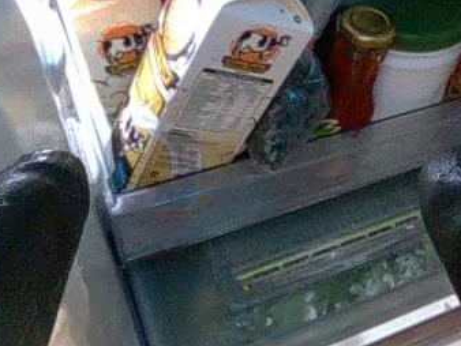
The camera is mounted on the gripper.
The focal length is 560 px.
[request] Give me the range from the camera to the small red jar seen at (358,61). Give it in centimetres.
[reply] 39.1 centimetres
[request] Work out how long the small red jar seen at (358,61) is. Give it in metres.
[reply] 0.095 metres
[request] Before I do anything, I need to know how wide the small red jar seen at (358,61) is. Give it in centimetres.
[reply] 3.5 centimetres
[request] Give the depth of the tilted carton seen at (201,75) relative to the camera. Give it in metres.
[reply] 0.333 metres
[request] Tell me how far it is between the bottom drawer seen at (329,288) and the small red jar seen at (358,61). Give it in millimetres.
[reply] 203 millimetres
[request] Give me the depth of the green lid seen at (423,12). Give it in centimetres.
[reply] 41.0 centimetres
